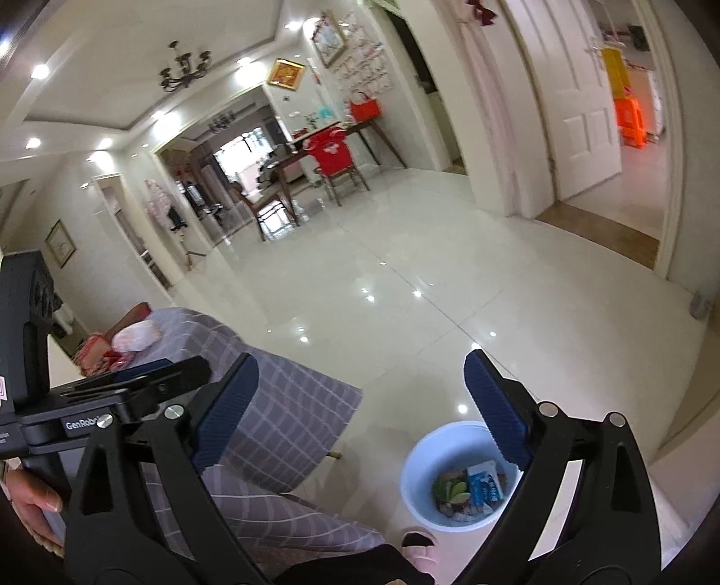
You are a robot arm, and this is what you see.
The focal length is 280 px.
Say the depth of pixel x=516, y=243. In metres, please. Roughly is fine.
Approx. 1.26m
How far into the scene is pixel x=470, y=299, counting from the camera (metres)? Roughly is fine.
Approx. 1.12m
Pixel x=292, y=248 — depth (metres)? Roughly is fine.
Approx. 2.48m
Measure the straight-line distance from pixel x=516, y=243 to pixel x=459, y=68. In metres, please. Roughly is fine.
Approx. 0.94m
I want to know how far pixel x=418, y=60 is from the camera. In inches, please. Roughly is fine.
Approx. 77in
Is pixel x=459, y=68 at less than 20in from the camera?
No
